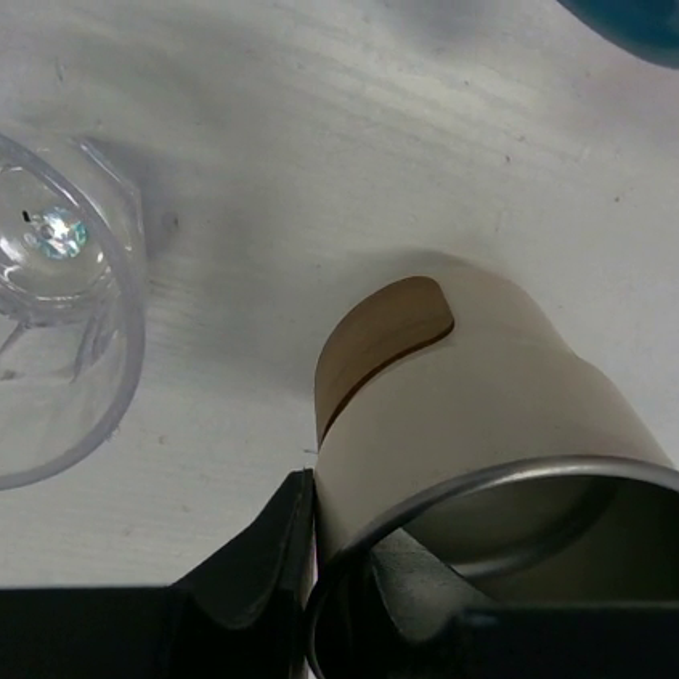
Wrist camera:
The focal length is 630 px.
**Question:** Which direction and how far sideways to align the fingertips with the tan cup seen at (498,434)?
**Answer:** Right 2.8 centimeters.

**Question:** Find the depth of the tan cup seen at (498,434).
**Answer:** 10.3 centimeters.

